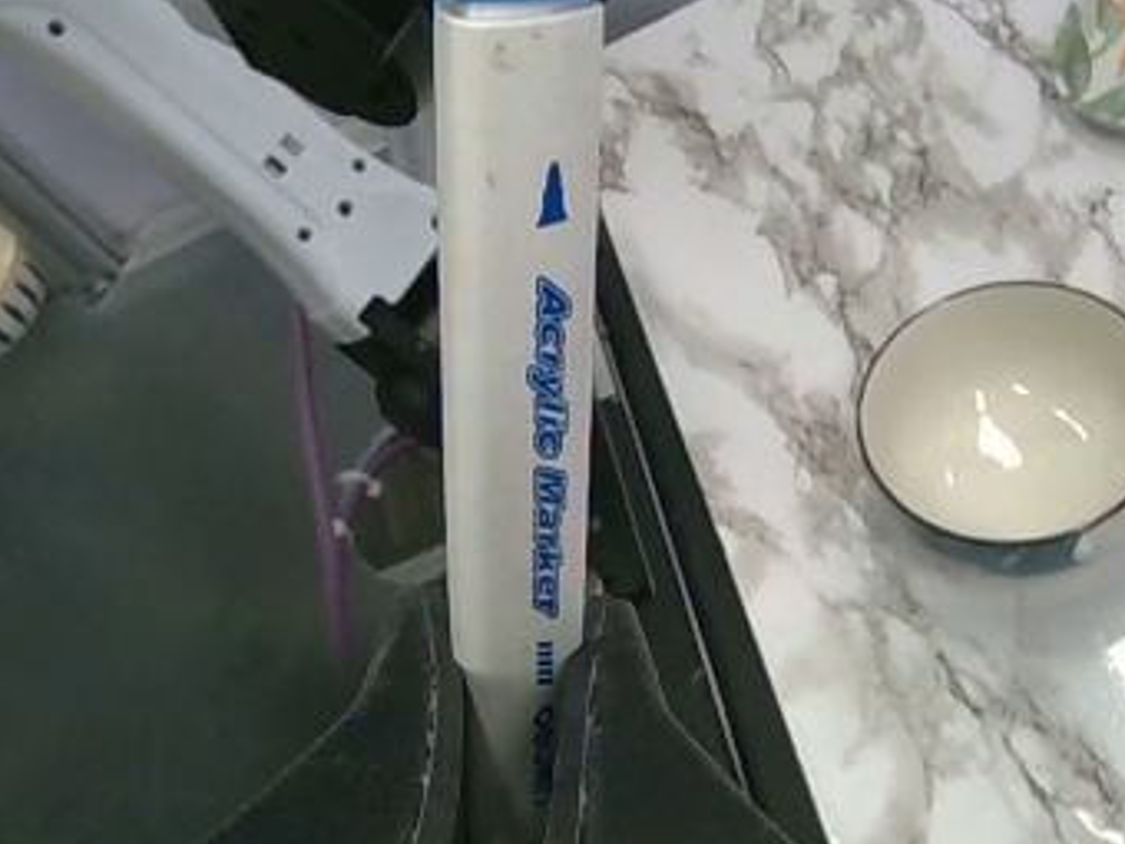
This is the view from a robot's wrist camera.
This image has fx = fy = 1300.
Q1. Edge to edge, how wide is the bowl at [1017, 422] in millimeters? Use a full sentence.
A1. The physical width of the bowl at [1017, 422] comes out to 111 millimetres.

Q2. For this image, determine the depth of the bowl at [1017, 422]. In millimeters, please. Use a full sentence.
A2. The camera's distance to the bowl at [1017, 422] comes out to 527 millimetres.

